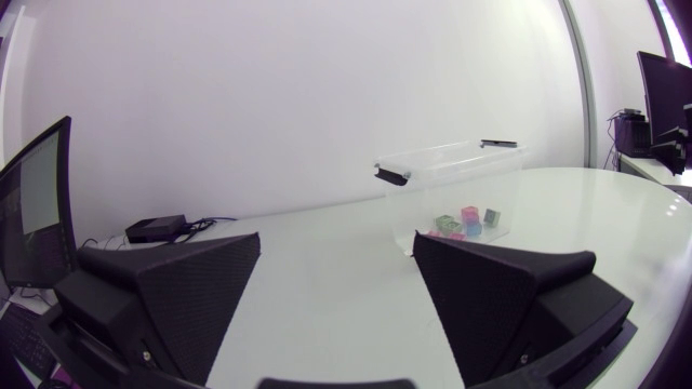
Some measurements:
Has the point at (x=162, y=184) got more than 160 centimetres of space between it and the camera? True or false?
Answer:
false
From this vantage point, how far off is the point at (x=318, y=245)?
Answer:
~53.8 centimetres
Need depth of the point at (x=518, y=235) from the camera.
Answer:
~39.0 centimetres
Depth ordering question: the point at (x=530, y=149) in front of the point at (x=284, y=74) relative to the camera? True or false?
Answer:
false
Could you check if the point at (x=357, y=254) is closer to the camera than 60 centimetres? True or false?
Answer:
true
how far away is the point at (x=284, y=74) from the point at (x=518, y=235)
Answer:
~77.4 centimetres
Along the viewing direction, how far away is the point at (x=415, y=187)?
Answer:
~35.3 centimetres
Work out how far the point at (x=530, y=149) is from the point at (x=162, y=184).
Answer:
~153.1 centimetres
